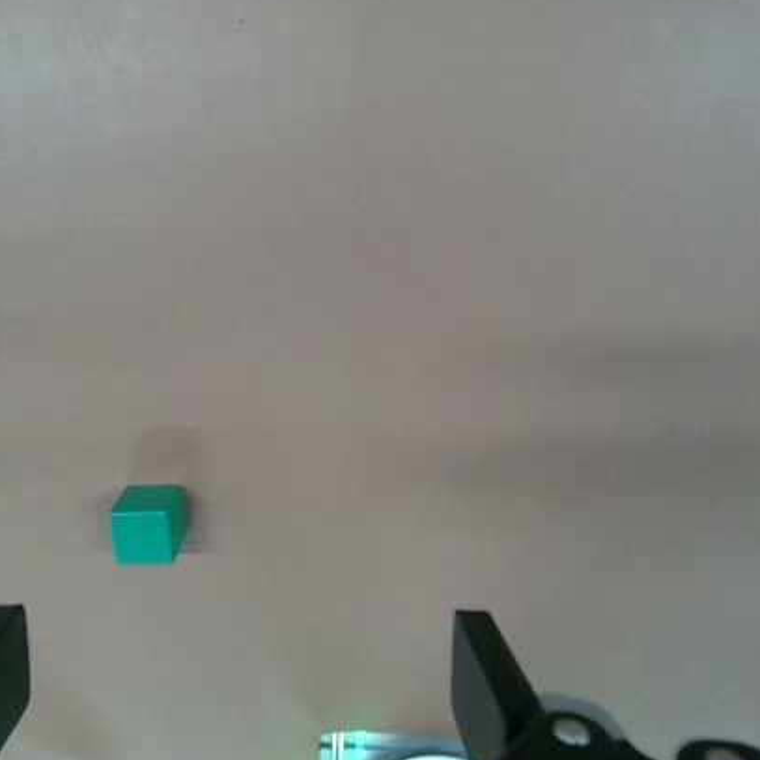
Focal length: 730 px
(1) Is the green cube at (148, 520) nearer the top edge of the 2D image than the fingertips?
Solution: Yes.
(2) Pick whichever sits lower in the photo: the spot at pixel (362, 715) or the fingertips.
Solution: The spot at pixel (362, 715) is lower in the photo.
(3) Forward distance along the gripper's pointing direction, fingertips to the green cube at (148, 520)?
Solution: Approximately 411 mm.
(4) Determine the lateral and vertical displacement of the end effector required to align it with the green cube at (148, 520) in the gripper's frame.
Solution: You'd move 105 mm to the left and 114 mm down.
